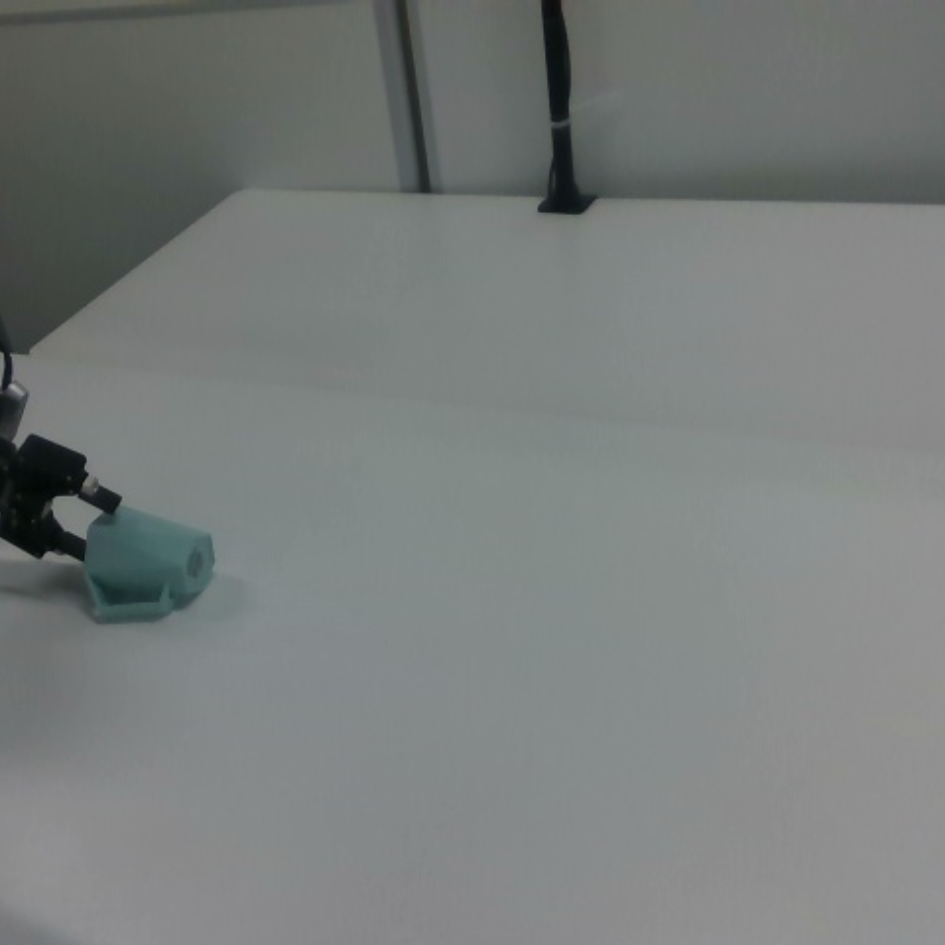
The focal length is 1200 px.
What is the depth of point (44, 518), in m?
1.208
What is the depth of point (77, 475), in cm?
114.0
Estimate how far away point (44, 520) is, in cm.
120.7
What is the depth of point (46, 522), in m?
1.217
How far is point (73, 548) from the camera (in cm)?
121.6
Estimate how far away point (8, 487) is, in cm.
116.1
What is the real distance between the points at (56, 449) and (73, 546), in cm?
12.7
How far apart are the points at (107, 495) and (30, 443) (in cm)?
8.6
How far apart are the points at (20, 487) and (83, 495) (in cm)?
6.3
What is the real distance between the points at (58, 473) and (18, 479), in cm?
5.0
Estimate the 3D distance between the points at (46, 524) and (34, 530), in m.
0.027
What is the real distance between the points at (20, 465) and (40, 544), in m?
0.104
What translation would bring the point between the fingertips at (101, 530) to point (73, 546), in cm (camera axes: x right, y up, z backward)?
-3.4, -1.7, -2.6
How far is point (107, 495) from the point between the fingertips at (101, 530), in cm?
5.6
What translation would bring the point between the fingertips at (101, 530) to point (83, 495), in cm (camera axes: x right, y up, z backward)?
-0.6, 3.6, 4.4
